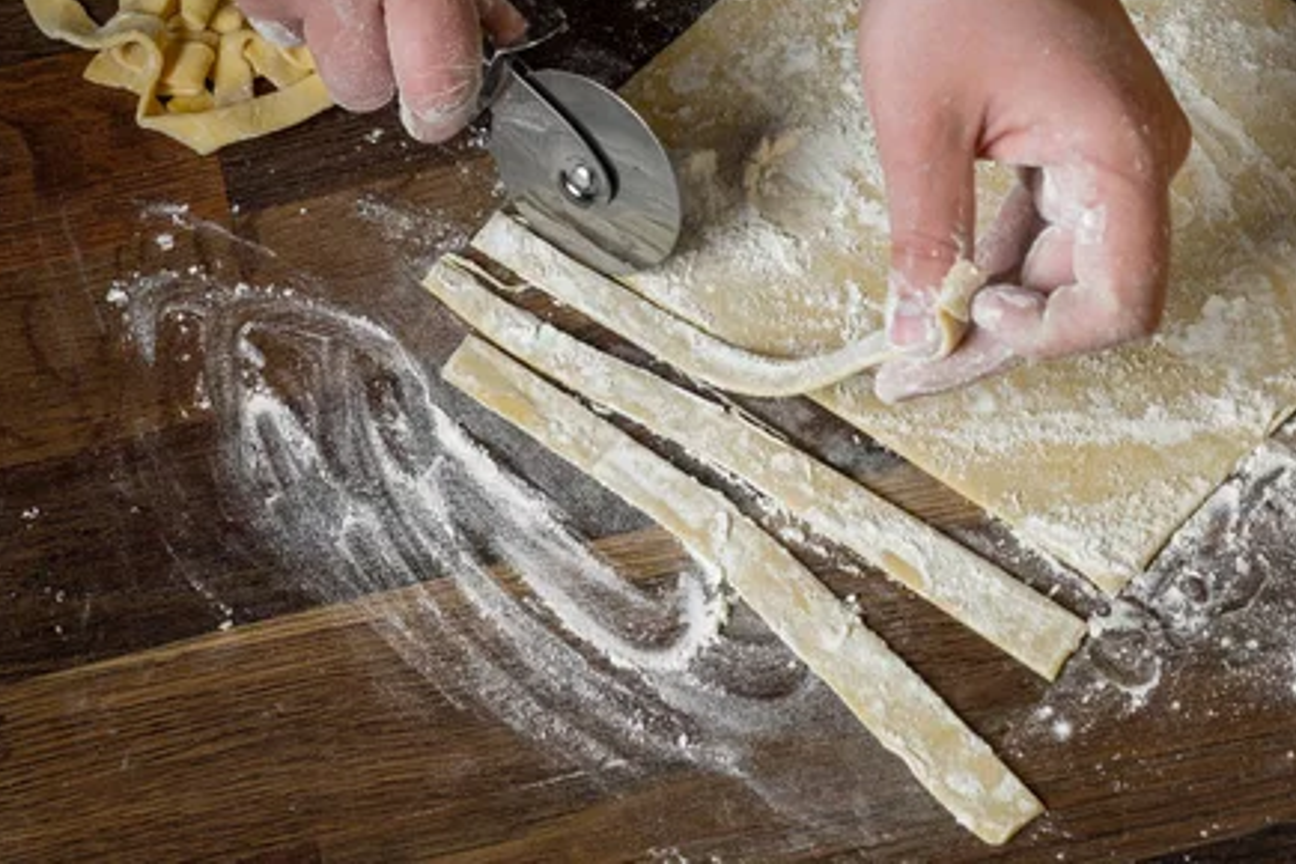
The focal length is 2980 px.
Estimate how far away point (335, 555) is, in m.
1.01
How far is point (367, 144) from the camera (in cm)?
106.8
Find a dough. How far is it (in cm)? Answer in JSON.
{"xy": [1243, 221], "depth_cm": 103.5}
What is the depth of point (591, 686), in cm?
99.6
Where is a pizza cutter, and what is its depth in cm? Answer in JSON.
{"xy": [579, 165], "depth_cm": 101.1}
